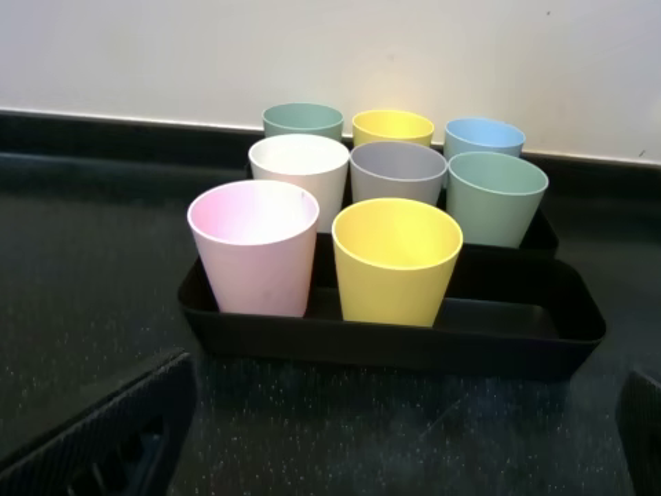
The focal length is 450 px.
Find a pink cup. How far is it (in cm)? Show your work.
Position in the image: (251, 218)
Edge pixels: (247, 313), (255, 181)
Span in the image = √((255 − 247)² + (313 − 181)²) = 132 px
Physical span ≈ 8.5 cm
Depth = focal length × physical span ÷ span in the image = 450 × 8.5 ÷ 132 = 29.0 cm
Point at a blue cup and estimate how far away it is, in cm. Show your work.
Position in the image: (474, 130)
Edge pixels: (444, 139), (523, 135)
Span in the image = √((523 − 444)² + (139 − 135)²) = 79 px
Physical span ≈ 7.5 cm
Depth = focal length × physical span ÷ span in the image = 450 × 7.5 ÷ 79 = 42.7 cm
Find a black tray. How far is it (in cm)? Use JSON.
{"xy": [521, 324], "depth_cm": 33.0}
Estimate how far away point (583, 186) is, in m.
0.484
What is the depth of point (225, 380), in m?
0.270
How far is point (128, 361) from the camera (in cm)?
27.3
